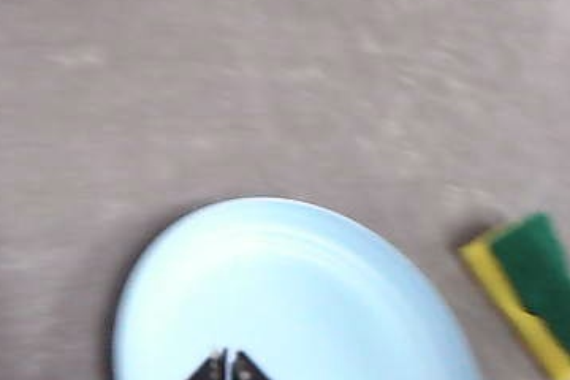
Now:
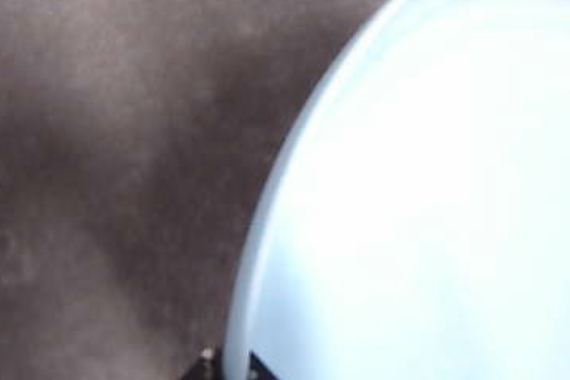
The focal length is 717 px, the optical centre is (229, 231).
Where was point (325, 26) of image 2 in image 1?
[259, 155]
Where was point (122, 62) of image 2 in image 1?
[114, 144]
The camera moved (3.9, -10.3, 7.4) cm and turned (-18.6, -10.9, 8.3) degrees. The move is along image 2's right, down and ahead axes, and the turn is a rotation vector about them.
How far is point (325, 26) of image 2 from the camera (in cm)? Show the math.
In image 1: (259, 155)
Lens distortion: small
Without the rotation = (259, 155) rotated by (18.6, 10.9, -8.3) degrees = (378, -118)
Parallax in y = -118 - 26 = -144 px
Pixels from centre = -118 - 231 = -349 px
Depth = (focal length * move down - pixels from centre * move ahead) / parallax = (717 * (-10.3) - (-349) * 7.4) / (-144) = (-7385.1 - (-2582.6)) / (-144) = -4802.5 / (-144) = 33.4 cm
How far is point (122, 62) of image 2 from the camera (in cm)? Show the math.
In image 1: (114, 144)
Lens distortion: small
Without the rotation = (114, 144) rotated by (18.6, 10.9, -8.3) degrees = (218, -98)
Parallax in y = -98 - 62 = -160 px
Pixels from centre = -98 - 231 = -329 px
Depth = (focal length * move down - pixels from centre * move ahead) / parallax = (717 * (-10.3) - (-329) * 7.4) / (-160) = (-7385.1 - (-2434.6)) / (-160) = -4950.5 / (-160) = 30.9 cm
